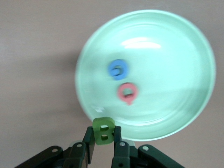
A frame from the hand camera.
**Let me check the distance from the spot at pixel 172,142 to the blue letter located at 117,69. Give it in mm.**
175

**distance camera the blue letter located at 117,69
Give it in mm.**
206

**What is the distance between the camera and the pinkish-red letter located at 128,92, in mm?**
220

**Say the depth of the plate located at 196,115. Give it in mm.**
205

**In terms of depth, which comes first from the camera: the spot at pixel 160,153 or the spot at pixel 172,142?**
spot at pixel 160,153

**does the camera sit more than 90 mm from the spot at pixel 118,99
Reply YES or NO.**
YES

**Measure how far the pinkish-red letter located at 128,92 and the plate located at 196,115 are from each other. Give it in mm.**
110

